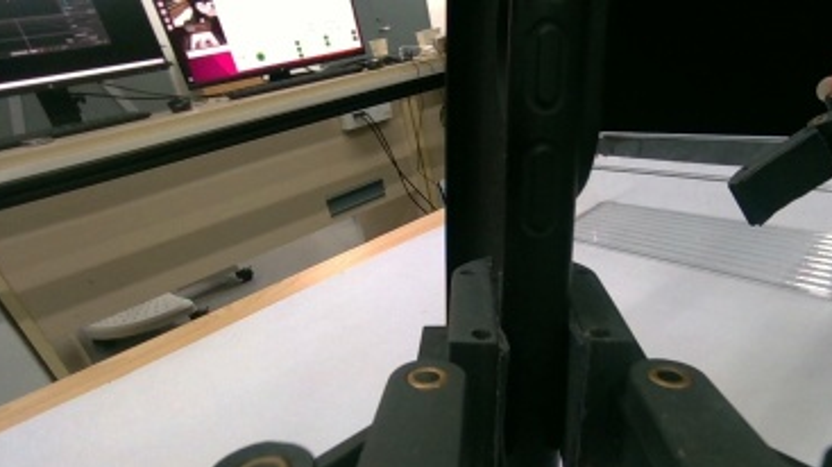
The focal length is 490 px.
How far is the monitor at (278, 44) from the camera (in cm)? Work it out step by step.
Actual span ≈ 61.5 cm
Opposite edges: (171, 44), (363, 44)
Apparent span = 363 − 171 = 192 px
Distance = focal length × actual span ÷ apparent span = 490 × 61.5 ÷ 192 = 157.0 cm
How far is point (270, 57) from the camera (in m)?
1.662
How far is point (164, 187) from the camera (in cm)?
125.4
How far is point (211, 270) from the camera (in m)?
1.392
